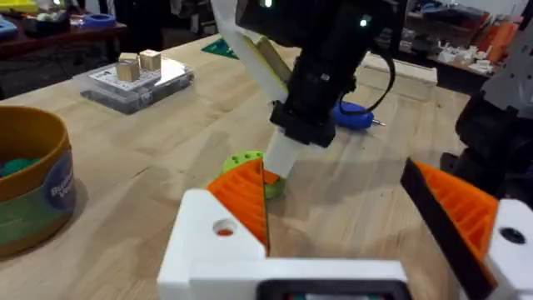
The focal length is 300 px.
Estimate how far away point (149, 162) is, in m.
0.424
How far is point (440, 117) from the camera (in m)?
0.659
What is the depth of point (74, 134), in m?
0.459
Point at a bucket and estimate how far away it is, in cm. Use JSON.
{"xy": [30, 187], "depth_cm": 26.6}
